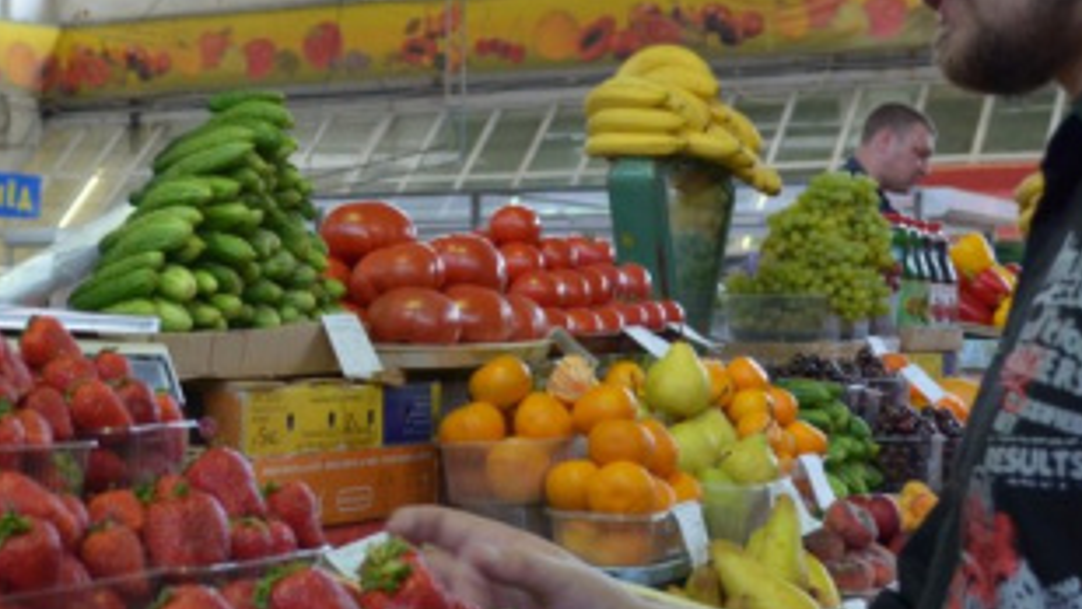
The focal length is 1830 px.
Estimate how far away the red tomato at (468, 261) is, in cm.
348.7
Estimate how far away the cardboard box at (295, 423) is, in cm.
290.0
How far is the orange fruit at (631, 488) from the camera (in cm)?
294.9
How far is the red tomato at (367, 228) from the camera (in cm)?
353.9
